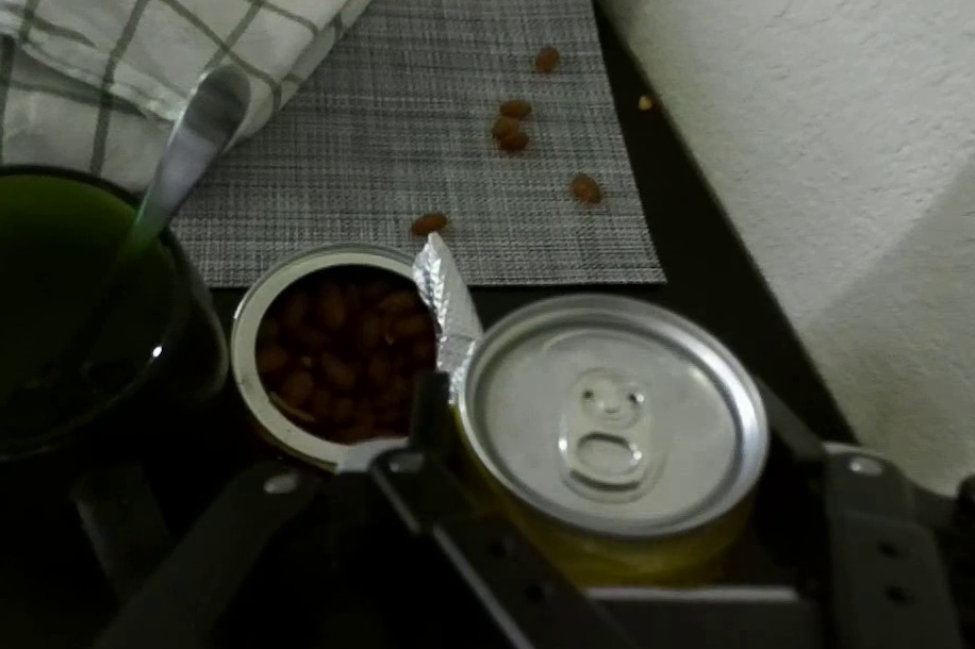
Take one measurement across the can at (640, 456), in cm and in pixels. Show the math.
True size ≈ 6.0 cm
Opposite edges: (503, 319), (729, 545)
Apparent size = √((729 − 503)² + (545 − 319)²) = 320 px
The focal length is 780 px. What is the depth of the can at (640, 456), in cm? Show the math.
Distance = focal length × true size ÷ apparent size = 780 × 6.0 ÷ 320 = 14.6 cm
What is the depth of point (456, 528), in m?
0.098
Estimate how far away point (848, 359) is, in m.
0.361
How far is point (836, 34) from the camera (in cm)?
33.0
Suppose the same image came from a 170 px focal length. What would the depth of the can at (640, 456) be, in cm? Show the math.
Distance = focal length × true size ÷ apparent size = 170 × 6.0 ÷ 320 = 3.2 cm
